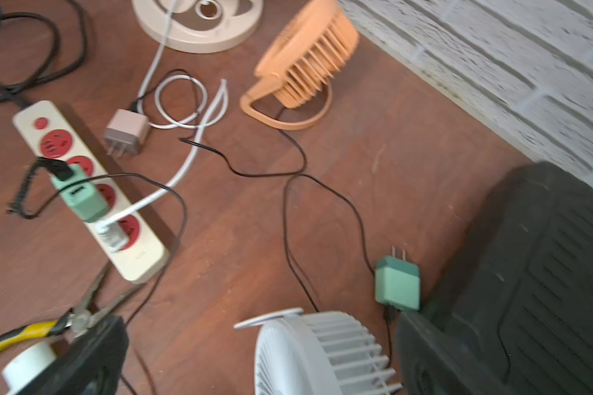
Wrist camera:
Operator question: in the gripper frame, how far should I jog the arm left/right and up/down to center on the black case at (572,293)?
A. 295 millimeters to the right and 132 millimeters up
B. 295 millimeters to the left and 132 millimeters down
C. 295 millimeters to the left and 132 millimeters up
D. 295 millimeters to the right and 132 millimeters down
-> D. 295 millimeters to the right and 132 millimeters down
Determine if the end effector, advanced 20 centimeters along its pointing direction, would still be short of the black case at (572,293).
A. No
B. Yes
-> A. No
